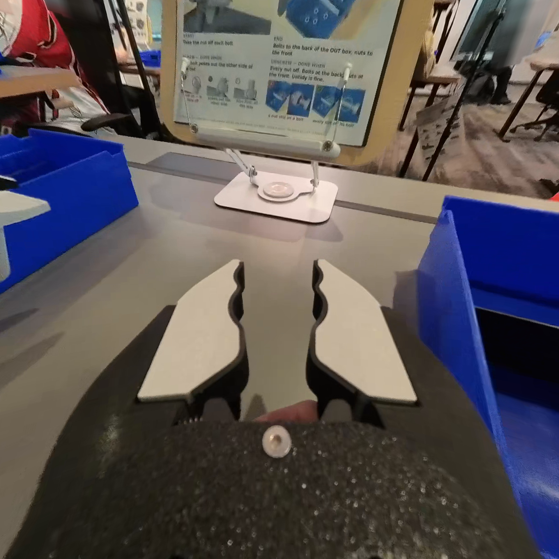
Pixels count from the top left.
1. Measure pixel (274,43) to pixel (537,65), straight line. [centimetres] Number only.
427.7
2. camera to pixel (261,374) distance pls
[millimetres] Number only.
228
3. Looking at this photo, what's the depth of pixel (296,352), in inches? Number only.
9.6
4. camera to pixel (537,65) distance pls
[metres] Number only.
2.634
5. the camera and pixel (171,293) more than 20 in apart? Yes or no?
no
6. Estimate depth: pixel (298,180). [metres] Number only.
0.518
